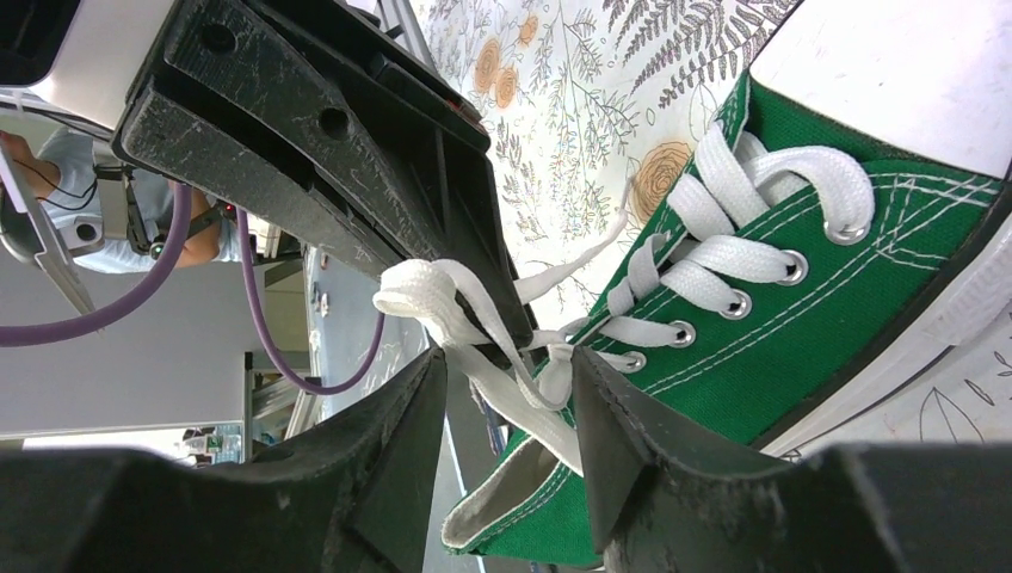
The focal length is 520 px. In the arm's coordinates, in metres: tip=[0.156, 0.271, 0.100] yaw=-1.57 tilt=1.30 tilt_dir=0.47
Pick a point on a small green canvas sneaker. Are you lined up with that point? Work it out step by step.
Small green canvas sneaker: at (816, 267)
Spot straight below the gripper: (518, 355)
Offset right in the image ≈ 0.057 m
Offset up in the image ≈ 0.021 m
Image right, in the arm's axes = (cos(yaw), sin(yaw)) = (cos(-1.57), sin(-1.57)) = (0.001, -1.000)
Image up, in the arm's axes = (-sin(yaw), cos(yaw)) = (1.000, 0.001)
Move = offset right × image right + offset up × image up = 0.057 × (0.001, -1.000) + 0.021 × (1.000, 0.001) = (0.021, -0.057) m
Goal = tip + move = (0.156, 0.271) + (0.021, -0.057) = (0.177, 0.214) m
Length of the move = √(0.021² + (-0.057)²) = 0.061 m
Lined up (within 0.02 m)? 0.061 ≥ 0.02, so no
